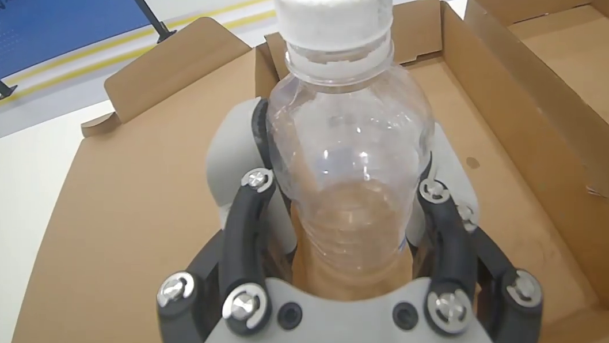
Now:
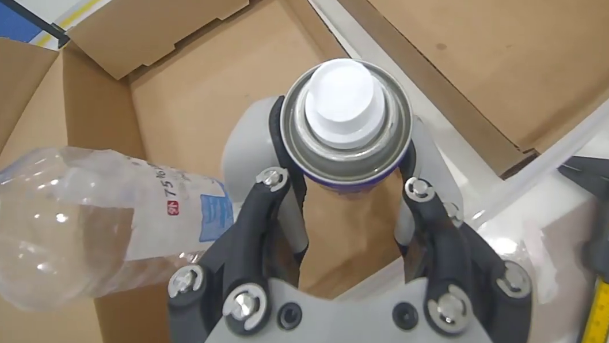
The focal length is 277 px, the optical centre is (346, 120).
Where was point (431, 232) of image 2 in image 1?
on the gripper
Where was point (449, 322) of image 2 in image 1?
on the gripper
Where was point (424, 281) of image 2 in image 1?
on the gripper
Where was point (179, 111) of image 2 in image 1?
hidden
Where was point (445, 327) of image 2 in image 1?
on the gripper
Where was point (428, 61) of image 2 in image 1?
out of view
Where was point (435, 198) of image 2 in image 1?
on the gripper
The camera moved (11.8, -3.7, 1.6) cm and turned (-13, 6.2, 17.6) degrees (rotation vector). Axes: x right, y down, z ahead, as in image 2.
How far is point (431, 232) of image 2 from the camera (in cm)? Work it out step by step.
Match in image 1: it moves with the camera, so can't triangulate
Depth by eye ≈ 7.9 cm
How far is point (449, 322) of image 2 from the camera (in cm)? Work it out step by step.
Match in image 1: it moves with the camera, so can't triangulate
Depth by eye ≈ 5.6 cm
